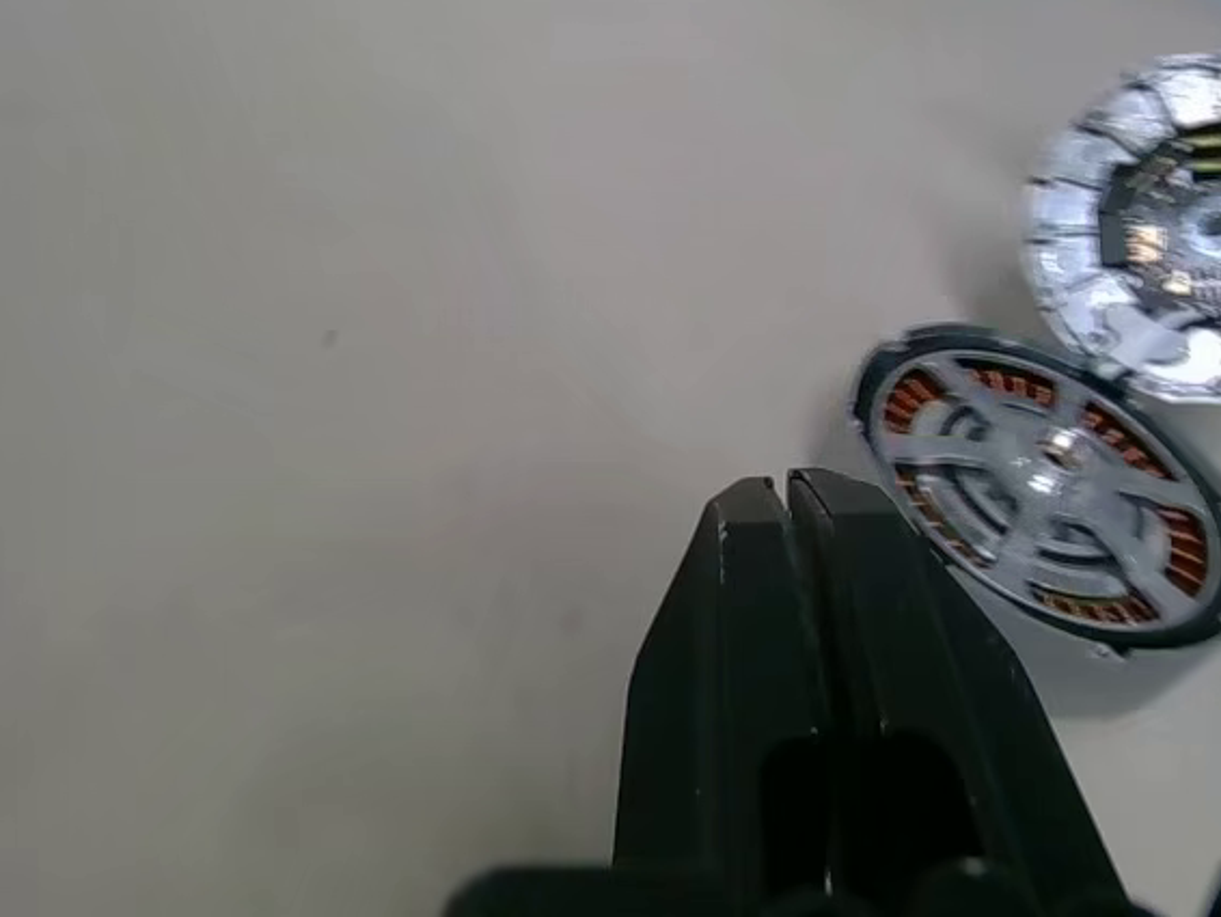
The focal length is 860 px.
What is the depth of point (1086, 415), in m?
0.192
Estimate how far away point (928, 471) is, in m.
0.176
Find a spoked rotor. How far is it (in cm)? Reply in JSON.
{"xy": [1049, 493], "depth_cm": 17.9}
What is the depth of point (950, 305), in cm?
24.7
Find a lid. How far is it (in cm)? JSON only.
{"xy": [1206, 229], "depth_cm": 19.6}
